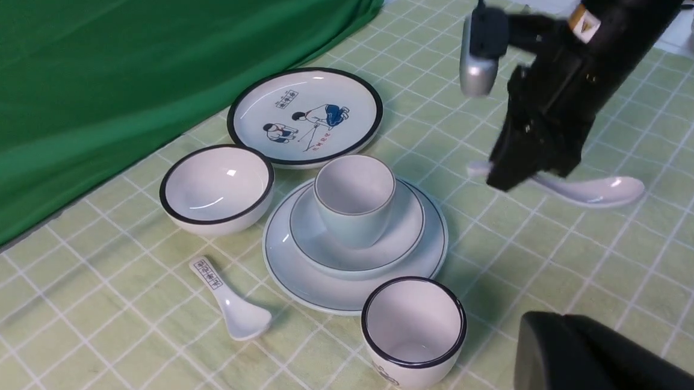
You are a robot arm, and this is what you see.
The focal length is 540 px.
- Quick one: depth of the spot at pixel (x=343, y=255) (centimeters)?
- About 52.0cm.
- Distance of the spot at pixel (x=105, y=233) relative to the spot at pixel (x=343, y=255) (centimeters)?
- Around 25.8cm, point to point.
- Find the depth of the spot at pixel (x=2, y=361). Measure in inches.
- Somewhere near 18.9in.
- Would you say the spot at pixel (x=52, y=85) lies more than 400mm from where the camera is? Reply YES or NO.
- YES
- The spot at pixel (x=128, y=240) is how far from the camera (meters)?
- Close to 0.567m.
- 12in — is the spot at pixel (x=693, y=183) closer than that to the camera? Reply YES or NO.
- NO
